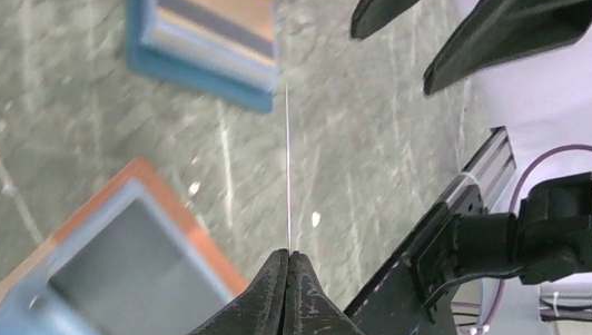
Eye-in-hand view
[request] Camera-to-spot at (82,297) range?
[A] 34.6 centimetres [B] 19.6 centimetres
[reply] B
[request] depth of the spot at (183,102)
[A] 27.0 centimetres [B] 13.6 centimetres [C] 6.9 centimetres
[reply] A
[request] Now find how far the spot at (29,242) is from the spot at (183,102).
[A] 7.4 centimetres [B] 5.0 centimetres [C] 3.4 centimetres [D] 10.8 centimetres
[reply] D
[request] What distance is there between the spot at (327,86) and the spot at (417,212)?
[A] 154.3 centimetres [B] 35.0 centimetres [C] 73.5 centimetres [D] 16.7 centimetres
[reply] D
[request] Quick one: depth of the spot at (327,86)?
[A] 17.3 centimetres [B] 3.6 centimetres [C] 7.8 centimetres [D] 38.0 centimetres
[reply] D
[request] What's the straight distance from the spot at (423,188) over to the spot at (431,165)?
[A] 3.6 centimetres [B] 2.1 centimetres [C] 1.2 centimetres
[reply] A
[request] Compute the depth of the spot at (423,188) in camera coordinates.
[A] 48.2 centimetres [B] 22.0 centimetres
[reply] A
